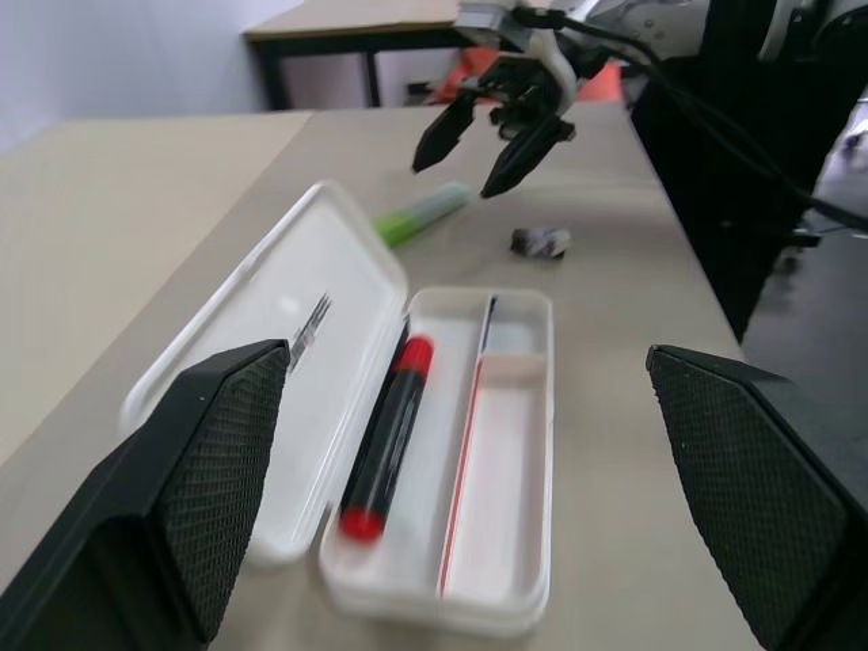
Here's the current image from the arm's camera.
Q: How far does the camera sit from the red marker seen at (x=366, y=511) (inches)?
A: 7.7 in.
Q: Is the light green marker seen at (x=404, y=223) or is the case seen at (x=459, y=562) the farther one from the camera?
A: The light green marker.
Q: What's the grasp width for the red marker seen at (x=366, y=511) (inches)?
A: 0.6 in.
